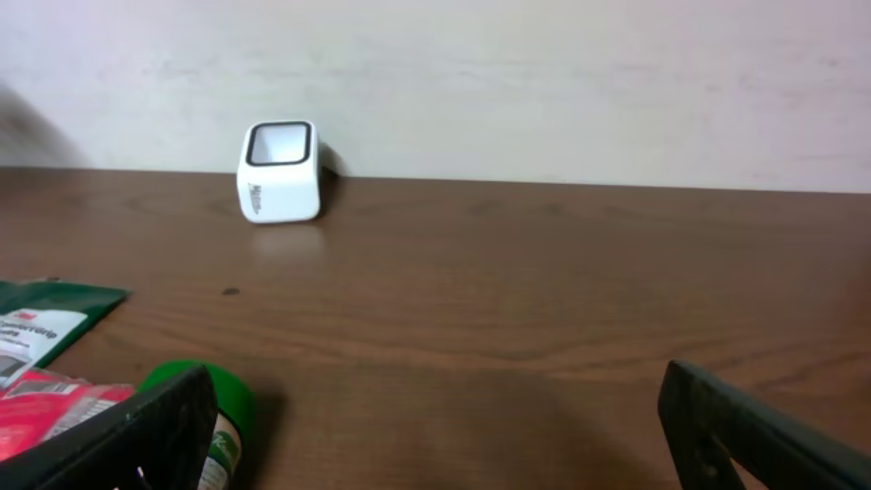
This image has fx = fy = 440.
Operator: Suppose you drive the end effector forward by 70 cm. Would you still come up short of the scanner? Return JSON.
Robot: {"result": false}
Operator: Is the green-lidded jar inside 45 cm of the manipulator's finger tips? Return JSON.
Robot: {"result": true}
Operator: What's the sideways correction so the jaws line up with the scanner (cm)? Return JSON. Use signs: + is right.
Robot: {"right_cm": -16.7}
